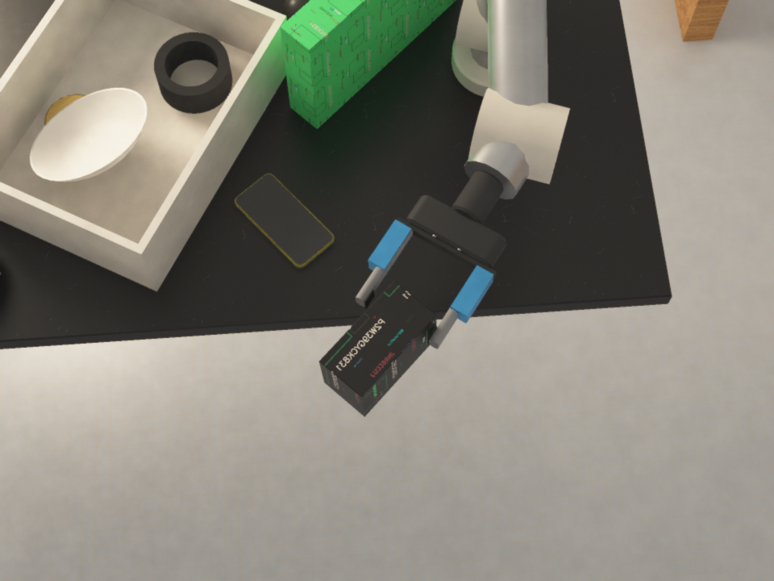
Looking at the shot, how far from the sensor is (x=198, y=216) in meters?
1.73

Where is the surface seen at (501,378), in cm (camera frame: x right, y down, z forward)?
(23.0, 17.7, 253.8)

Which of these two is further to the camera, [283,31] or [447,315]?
[283,31]

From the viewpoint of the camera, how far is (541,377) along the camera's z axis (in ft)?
8.33

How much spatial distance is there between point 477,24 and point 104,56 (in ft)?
1.82

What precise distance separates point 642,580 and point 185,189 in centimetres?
125.4

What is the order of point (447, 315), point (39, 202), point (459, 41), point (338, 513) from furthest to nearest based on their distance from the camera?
point (338, 513)
point (459, 41)
point (39, 202)
point (447, 315)

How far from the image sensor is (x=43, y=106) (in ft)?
5.93

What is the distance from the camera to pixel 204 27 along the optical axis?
183.7 centimetres

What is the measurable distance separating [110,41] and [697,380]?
1.36 meters

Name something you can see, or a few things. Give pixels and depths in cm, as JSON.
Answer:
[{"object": "bowl", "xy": [89, 135], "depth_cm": 174.2}, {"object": "phone", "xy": [284, 220], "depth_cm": 173.1}]

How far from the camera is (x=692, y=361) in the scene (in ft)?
8.38

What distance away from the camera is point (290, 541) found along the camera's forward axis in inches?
94.72

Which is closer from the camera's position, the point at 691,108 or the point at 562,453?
the point at 562,453

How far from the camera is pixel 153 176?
176.4 centimetres

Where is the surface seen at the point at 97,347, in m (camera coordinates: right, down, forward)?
(-0.589, 0.116, 2.560)

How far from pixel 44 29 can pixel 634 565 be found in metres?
1.45

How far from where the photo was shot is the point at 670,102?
109.97 inches
